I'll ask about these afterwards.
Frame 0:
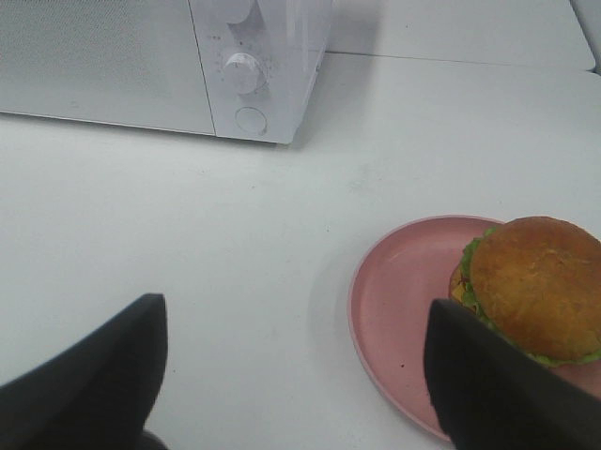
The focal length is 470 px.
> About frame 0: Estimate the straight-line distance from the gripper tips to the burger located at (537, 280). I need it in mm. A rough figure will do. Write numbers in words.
Two hundred forty-six millimetres
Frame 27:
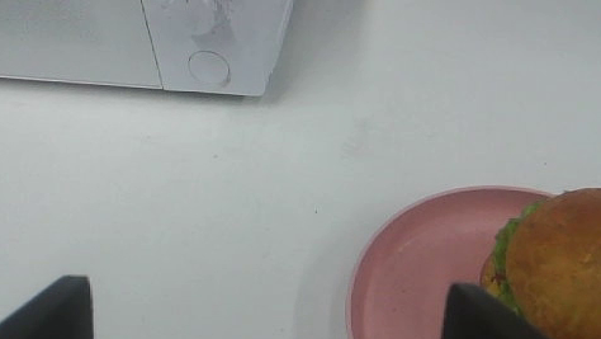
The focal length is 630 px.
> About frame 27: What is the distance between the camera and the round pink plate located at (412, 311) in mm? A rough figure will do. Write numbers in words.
Four hundred nine millimetres
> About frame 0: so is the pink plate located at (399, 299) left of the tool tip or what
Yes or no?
No
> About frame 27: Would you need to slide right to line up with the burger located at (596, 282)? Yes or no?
Yes
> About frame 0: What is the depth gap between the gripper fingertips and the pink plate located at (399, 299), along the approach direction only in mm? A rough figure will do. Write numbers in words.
Two hundred forty-eight millimetres
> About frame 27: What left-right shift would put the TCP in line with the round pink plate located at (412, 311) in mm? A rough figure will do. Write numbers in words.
Right ninety-five millimetres
